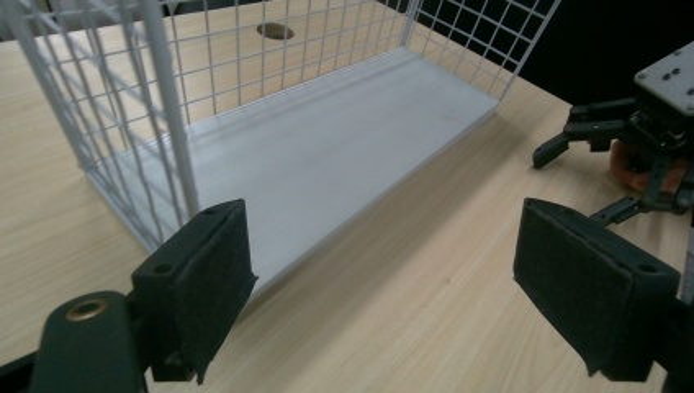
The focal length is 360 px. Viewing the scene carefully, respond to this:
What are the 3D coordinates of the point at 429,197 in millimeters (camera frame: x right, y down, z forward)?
(75, 1, 314)

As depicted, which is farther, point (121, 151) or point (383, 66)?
point (383, 66)

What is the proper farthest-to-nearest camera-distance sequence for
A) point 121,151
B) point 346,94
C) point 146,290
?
point 346,94 > point 121,151 > point 146,290

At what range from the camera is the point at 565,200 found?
35.2cm

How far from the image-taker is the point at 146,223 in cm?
22.6

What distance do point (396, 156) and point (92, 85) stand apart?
0.930ft

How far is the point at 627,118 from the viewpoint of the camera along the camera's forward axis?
0.336 metres

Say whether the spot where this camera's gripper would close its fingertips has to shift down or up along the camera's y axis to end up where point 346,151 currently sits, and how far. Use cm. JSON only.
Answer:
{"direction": "up", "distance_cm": 4.5}

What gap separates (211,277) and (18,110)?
1.072ft

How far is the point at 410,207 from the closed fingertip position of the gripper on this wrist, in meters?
0.193

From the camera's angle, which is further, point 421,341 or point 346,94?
point 346,94

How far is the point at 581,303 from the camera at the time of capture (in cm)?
7.2

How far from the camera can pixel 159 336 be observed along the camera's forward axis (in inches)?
2.52

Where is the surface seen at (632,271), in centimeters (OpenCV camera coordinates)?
(5.0, 1.3, 6.1)

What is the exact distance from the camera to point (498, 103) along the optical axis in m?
0.427

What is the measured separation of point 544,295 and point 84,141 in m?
0.274

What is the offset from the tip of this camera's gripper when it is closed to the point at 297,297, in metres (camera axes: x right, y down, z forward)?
(-0.041, 0.058, 0.113)

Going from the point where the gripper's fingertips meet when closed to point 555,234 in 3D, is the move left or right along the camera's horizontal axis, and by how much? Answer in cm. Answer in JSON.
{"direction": "right", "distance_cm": 3.7}

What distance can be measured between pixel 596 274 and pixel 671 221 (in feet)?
1.342

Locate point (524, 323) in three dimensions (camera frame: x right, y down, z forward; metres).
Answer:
(0.125, 0.089, 0.246)

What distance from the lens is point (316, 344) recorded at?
0.208 metres

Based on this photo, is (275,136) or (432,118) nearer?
(275,136)

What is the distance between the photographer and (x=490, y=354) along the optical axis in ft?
0.740

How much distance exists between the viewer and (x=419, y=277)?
0.834 feet

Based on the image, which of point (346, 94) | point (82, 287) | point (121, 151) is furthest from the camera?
point (346, 94)

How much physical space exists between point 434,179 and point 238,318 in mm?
211

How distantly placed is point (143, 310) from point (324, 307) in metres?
0.171
